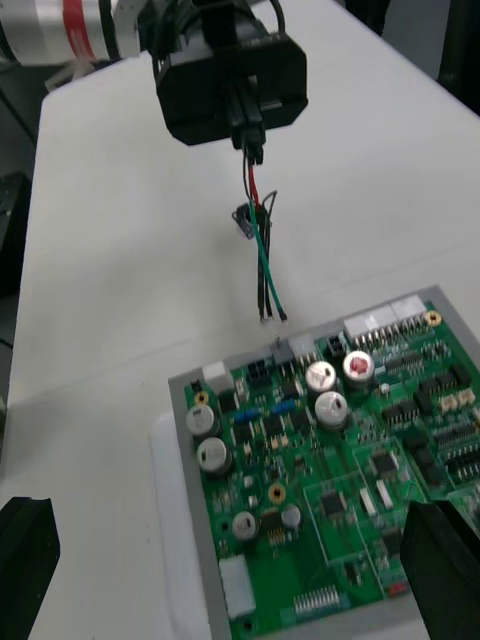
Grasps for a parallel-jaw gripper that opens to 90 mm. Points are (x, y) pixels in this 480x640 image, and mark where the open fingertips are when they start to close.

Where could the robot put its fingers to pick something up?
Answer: [[179, 487], [252, 428]]

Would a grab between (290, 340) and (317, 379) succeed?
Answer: No

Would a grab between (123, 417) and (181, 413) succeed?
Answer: No

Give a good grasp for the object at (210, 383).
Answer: [[212, 361], [230, 403]]

